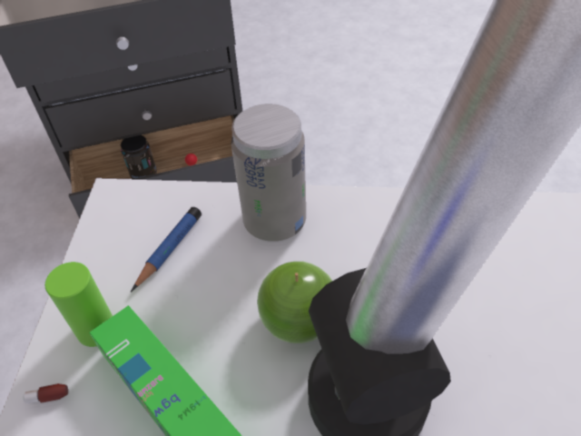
1. dist the spot at (47,361) to the spot at (300,150) in centimetres?
30.9 cm
2. what is distance of the marker seen at (168,244) to the camera
Use centimetres.
60.6 cm
3. Which is the more distant of the cylinder seen at (77,300) and the spot at (403,245)?
the cylinder seen at (77,300)
4. Could you figure out which of the spot at (444,168) and the spot at (47,361) is farther away?
the spot at (47,361)
5. Straight-line distance, the marker seen at (168,244) to the plug seen at (46,393) in centimetres?
18.3 cm
6. how far away is the plug seen at (46,393) from the camera in this shot
Use centimetres.
50.5 cm
